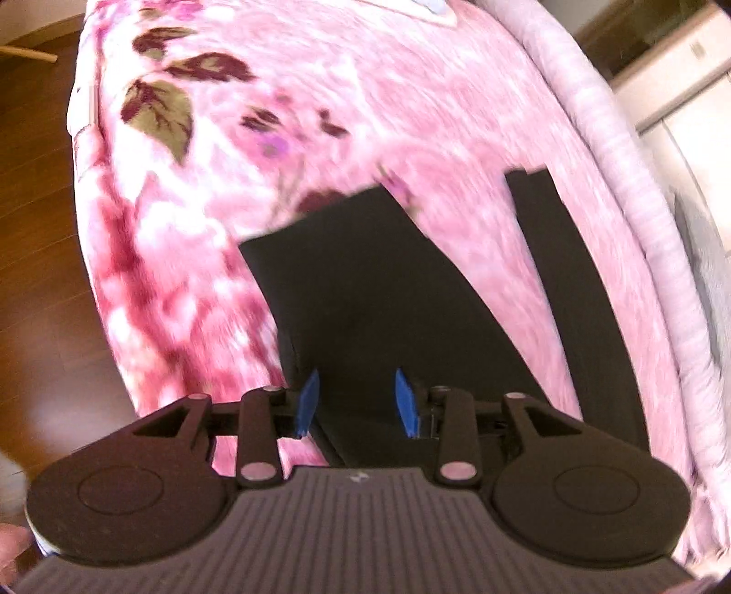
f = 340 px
the spot at (136, 81) or the spot at (474, 181) farther away: spot at (474, 181)
the spot at (601, 388) or the spot at (573, 255) farther away: spot at (573, 255)
the spot at (175, 358) or the spot at (212, 414) farther away: spot at (175, 358)
the spot at (388, 88) z distance from camera (m): 0.283
